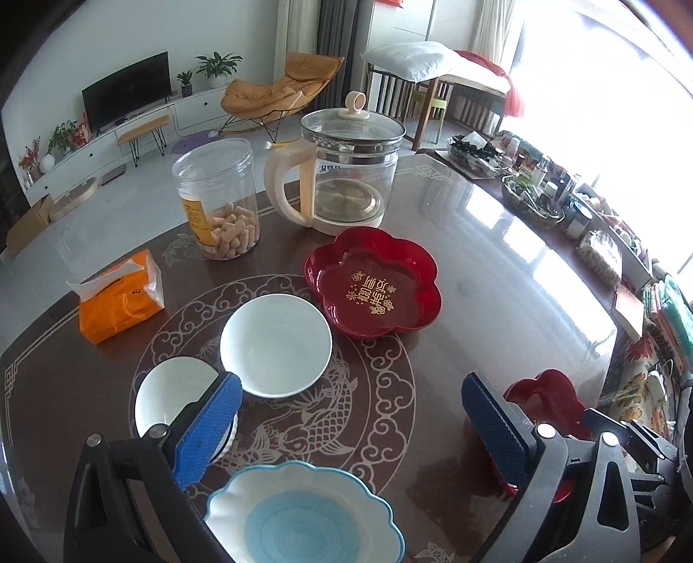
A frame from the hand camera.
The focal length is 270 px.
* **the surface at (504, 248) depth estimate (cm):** 47.1
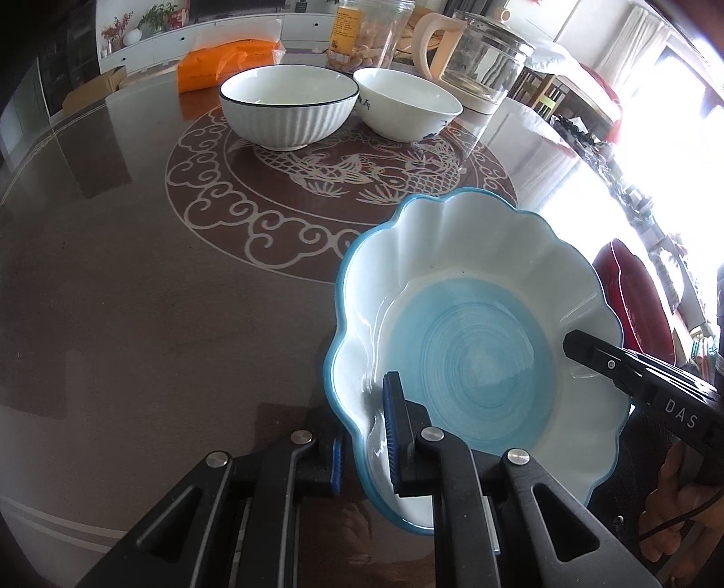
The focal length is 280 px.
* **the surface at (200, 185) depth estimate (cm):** 17.0
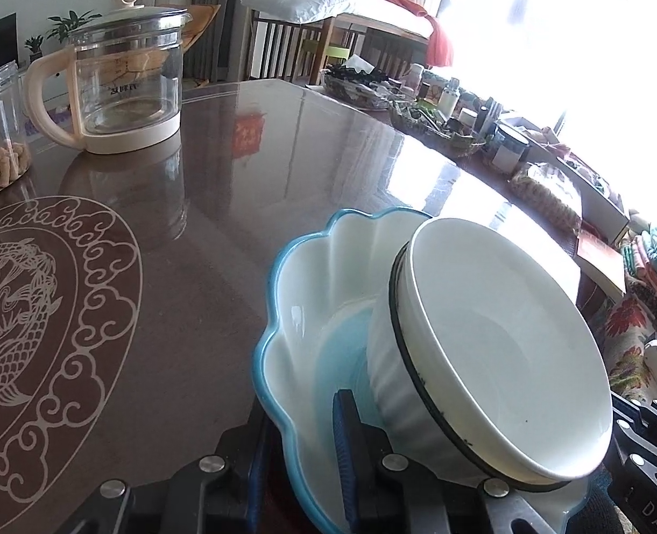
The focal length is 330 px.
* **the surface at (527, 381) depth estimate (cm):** 12.3
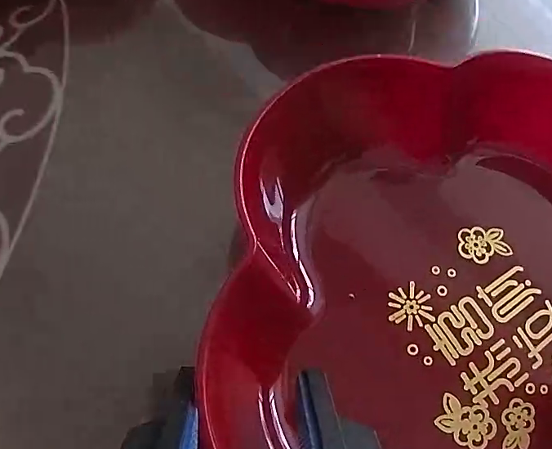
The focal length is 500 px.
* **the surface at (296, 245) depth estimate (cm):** 14.8
